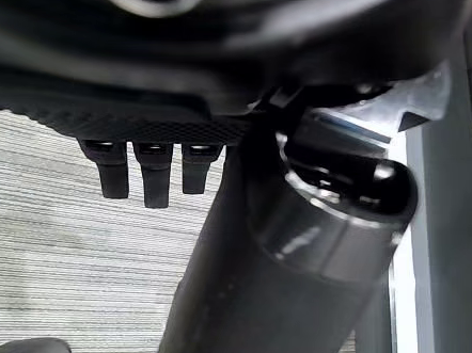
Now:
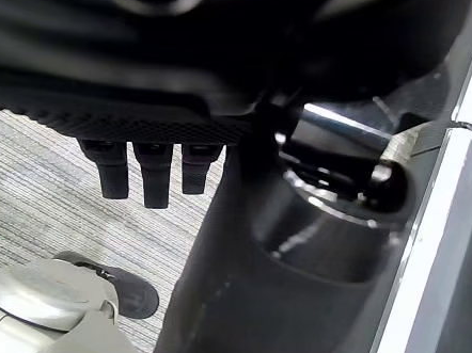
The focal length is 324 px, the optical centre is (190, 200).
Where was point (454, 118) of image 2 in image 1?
hidden
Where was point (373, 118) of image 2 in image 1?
on the gripper
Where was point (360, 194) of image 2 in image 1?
on the gripper
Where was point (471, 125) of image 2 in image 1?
hidden
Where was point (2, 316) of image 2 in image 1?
hidden
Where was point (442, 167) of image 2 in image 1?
hidden
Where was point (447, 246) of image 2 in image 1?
hidden
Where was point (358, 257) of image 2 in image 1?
on the gripper
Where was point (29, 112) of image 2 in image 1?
on the gripper
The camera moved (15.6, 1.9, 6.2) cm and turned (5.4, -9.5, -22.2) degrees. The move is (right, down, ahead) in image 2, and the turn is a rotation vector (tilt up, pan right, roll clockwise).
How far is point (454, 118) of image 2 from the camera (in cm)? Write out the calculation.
Match in image 1: hidden, so can't triangulate
Depth by eye ~ 64.3 cm
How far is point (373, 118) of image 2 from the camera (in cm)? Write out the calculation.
Match in image 1: it moves with the camera, so can't triangulate
Depth by eye ~ 5.7 cm
